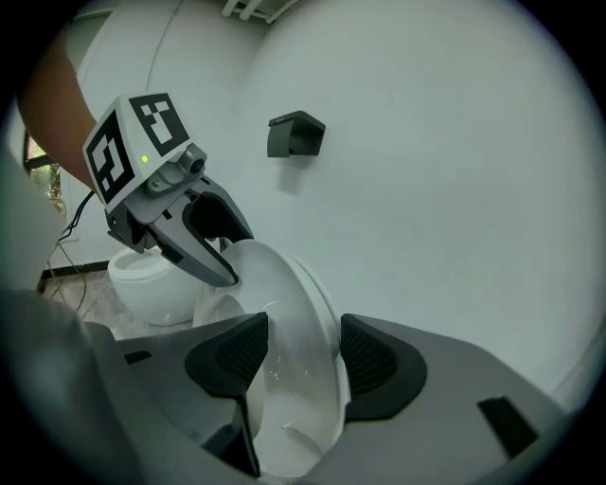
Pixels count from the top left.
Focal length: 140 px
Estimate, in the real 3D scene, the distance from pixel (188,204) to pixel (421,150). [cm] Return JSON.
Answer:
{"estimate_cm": 39}
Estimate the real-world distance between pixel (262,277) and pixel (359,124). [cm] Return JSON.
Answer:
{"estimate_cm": 41}
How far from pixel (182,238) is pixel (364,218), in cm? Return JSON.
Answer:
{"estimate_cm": 33}
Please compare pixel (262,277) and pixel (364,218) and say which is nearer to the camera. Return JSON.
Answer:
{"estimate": "pixel (262,277)"}
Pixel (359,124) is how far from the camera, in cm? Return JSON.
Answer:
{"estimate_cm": 28}
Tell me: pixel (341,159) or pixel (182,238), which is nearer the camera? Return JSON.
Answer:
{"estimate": "pixel (182,238)"}
